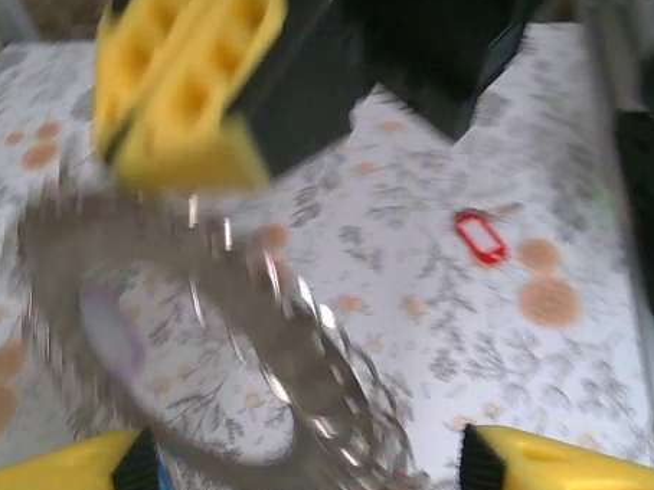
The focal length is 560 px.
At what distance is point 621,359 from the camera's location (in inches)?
14.01

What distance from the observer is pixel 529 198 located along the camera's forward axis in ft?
1.470

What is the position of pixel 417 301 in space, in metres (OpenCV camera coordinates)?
(0.063, 0.040, 0.400)

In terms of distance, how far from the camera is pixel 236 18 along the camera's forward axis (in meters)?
0.126

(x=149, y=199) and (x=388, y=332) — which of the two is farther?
(x=388, y=332)

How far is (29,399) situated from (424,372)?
276 mm

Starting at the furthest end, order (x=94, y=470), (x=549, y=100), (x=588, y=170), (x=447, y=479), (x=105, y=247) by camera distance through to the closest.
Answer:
(x=549, y=100)
(x=588, y=170)
(x=447, y=479)
(x=105, y=247)
(x=94, y=470)

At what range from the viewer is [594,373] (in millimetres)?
352

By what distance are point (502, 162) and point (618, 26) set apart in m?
0.231

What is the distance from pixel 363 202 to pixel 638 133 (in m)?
0.227

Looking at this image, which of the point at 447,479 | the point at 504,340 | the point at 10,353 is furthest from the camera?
the point at 10,353

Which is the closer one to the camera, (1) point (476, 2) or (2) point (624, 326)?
(1) point (476, 2)

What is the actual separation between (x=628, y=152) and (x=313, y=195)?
0.255 metres

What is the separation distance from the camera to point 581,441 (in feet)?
1.075

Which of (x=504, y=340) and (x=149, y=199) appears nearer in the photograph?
(x=149, y=199)

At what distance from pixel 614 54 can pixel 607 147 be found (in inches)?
5.33

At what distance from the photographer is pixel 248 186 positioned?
5.74 inches

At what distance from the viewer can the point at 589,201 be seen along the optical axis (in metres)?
0.438

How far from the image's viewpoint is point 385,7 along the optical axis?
0.143 metres

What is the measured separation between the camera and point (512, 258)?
41.4 centimetres

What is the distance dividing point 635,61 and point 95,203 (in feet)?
1.800

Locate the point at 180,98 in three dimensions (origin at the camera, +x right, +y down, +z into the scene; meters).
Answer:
(-0.034, -0.034, 0.130)

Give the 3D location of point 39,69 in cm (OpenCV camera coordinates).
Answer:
(-35.7, -21.7, 67.4)
